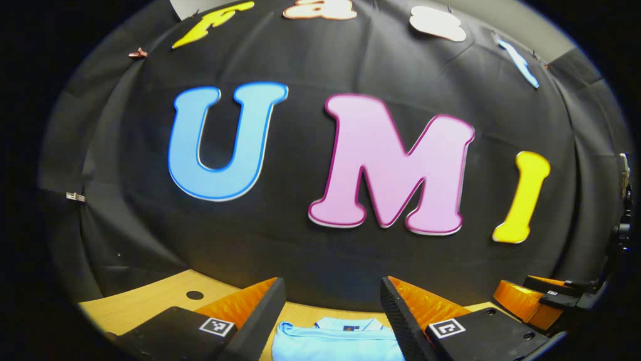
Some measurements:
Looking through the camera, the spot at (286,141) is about 15.9 inches away.
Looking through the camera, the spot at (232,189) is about 16.6 inches away.
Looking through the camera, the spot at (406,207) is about 15.0 inches away.
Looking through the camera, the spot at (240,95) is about 16.0 inches away.
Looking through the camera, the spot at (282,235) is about 16.8 inches away.
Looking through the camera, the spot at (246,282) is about 19.3 inches away.
